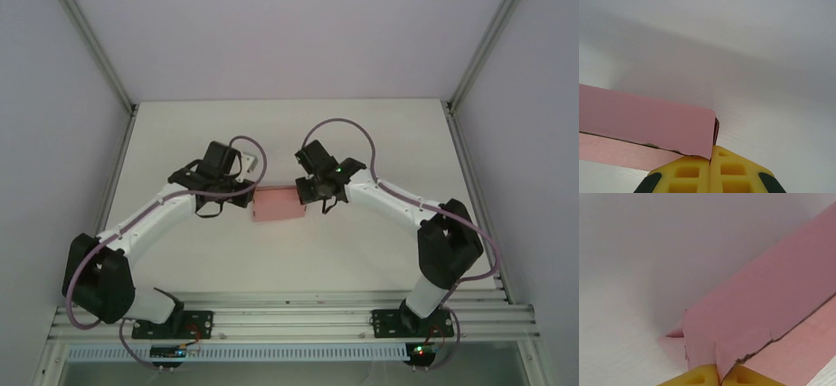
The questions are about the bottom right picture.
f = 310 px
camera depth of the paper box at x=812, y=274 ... 10.5 cm.
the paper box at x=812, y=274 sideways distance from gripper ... Right: 3.4 cm.
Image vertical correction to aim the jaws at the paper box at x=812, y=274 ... Up.
